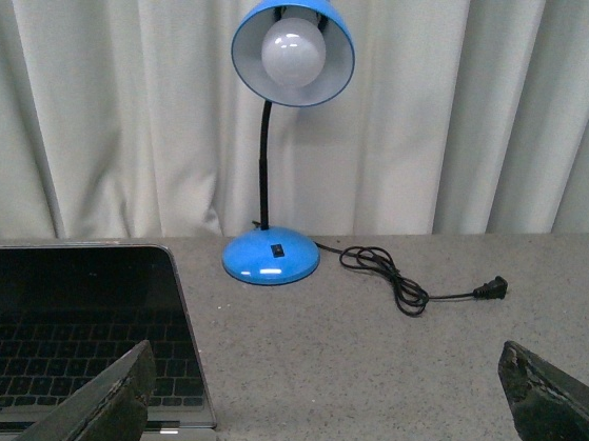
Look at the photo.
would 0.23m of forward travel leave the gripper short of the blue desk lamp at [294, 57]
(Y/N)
Y

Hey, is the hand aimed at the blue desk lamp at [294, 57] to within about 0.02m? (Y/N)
N

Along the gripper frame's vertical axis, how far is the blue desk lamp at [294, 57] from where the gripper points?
up 0.038m

